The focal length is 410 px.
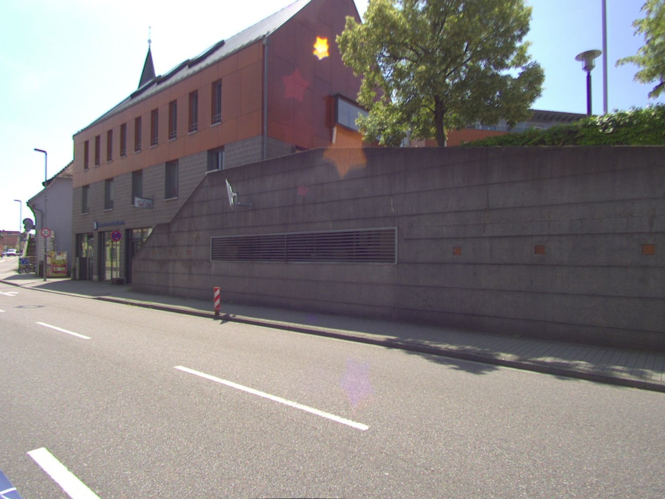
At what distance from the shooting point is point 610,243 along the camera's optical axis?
7070 millimetres

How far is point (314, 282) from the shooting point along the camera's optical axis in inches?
429

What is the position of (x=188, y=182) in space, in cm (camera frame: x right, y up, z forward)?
(-645, 294, 1820)

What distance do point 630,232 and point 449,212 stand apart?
2954 mm

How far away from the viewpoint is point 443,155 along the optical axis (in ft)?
28.9

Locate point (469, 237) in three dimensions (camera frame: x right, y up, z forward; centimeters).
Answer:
(271, 23, 848)

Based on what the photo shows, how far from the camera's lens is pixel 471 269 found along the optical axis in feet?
27.7

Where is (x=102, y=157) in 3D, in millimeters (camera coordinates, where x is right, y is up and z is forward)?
(-13763, 5369, 23882)

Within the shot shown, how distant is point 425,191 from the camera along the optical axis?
29.6 feet

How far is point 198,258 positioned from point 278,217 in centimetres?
406

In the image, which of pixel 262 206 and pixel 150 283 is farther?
pixel 150 283

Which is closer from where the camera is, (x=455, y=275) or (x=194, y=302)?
(x=455, y=275)

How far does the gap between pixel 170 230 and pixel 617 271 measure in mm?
13568

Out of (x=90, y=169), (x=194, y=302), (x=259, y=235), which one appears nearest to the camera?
(x=259, y=235)

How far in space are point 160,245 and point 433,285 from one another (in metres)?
11.2

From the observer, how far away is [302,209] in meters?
11.2

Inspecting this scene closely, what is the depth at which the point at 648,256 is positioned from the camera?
6.76 m

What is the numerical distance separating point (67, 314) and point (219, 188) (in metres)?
5.72

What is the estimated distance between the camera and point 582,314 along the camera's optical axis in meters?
7.31

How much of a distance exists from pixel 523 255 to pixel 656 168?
227 centimetres

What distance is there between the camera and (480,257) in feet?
27.4

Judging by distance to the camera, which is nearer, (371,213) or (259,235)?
(371,213)

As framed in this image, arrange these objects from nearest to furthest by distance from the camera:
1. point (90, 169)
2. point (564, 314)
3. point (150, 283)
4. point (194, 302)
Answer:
point (564, 314), point (194, 302), point (150, 283), point (90, 169)
